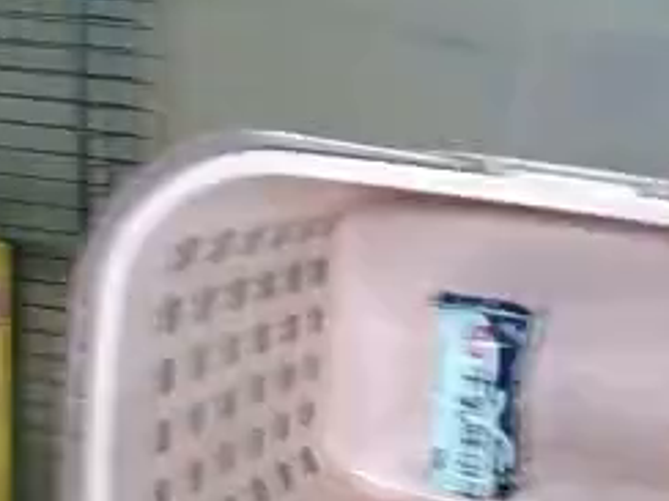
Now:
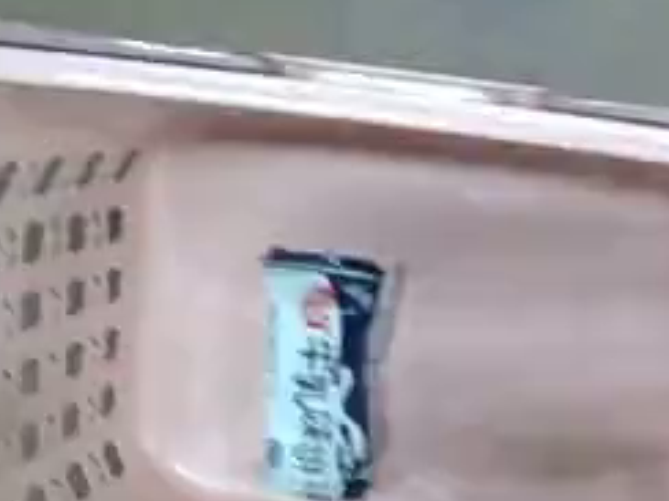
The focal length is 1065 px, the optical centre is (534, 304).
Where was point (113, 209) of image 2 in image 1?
[320, 259]
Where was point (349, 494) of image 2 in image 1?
[500, 494]
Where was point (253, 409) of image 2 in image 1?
[422, 422]
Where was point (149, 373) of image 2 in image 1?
[339, 391]
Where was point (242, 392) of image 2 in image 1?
[413, 408]
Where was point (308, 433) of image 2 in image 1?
[468, 443]
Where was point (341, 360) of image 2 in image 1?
[497, 384]
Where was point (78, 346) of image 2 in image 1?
[291, 367]
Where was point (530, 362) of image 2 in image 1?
[650, 390]
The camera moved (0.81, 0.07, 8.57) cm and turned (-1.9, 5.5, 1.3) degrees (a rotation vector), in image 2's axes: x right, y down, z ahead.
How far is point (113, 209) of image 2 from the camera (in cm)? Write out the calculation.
Same point in image 1: (320, 259)
Lens distortion: small
Without the rotation = (320, 259) rotated by (1.9, -5.5, -1.3) degrees = (209, 228)
Shift in x = 209 − 113 = 96 px
Pixels from centre = 209 − 534 = -325 px
Depth = (focal length × move right − pixels from centre × move ahead) ÷ shift = (1065 × 0.81 − (-325) × 8.57) ÷ 96 = (862.65 − (-2785.25)) ÷ 96 = 3647.9 ÷ 96 = 38.0 cm
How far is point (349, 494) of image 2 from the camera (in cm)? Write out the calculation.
Same point in image 1: (500, 494)
Lens distortion: small
Without the rotation = (500, 494) rotated by (1.9, -5.5, -1.3) degrees = (401, 461)
Shift in x = 401 − 349 = 52 px
Pixels from centre = 401 − 534 = -133 px
Depth = (focal length × move right − pixels from centre × move ahead) ÷ shift = (1065 × 0.81 − (-133) × 8.57) ÷ 52 = (862.65 − (-1139.81)) ÷ 52 = 2002.46 ÷ 52 = 38.5 cm
